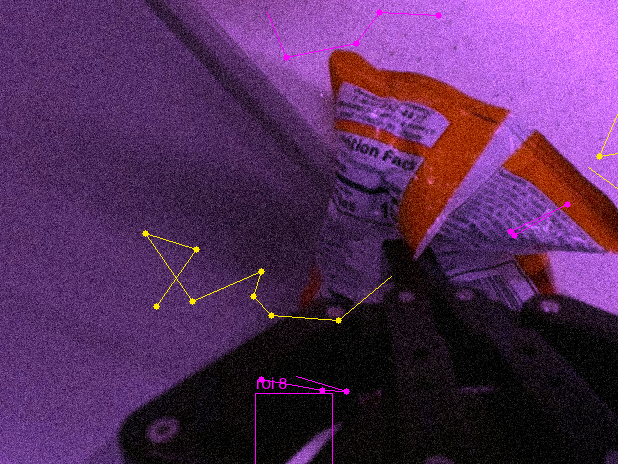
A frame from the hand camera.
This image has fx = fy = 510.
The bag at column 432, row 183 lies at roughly 6.1 in from the camera.
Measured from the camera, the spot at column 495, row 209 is 6.2 in away.
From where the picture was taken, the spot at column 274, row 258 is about 11.0 in away.
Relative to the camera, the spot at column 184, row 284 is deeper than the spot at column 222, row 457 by 8.1 in.
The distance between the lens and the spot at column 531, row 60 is 9.6 in.
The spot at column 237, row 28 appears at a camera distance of 9.6 in.
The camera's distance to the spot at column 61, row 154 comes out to 10.4 in.
